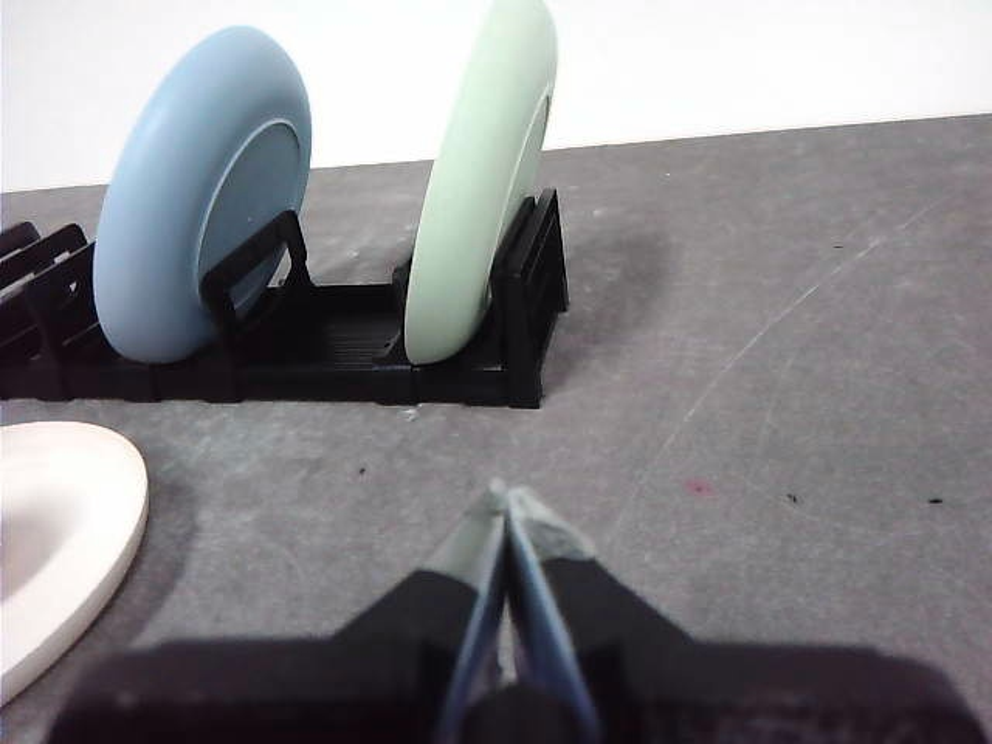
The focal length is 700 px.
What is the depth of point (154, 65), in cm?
78.6
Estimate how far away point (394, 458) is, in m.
0.348
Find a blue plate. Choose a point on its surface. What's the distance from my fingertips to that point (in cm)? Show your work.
Where the fingertips would meet: pixel (507, 504), depth ≈ 13.4 cm
Blue plate: pixel (214, 161), depth ≈ 33.7 cm
Forward = object depth - fingertip depth = 33.7 - 13.4 = 20.3 cm
Right of the fingertips ≈ -14.1 cm
Down from the fingertips ≈ -12.6 cm
Distance = √(forward² + right² + down²) = √(20.3² + (-14.1)² + (-12.6)²) = 27.7 cm
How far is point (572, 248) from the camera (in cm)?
53.2
